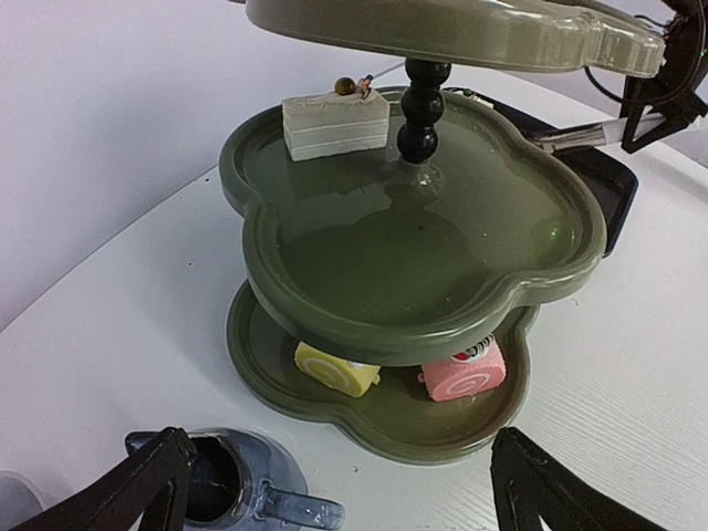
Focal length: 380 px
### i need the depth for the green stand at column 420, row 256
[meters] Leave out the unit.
0.185

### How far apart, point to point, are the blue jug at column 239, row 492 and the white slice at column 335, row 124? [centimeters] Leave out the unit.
22.1

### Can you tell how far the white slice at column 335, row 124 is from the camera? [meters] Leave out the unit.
0.236

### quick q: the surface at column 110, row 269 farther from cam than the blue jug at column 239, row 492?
yes

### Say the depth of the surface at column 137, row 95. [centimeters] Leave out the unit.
35.9

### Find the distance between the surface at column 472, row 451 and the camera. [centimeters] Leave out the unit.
23.1

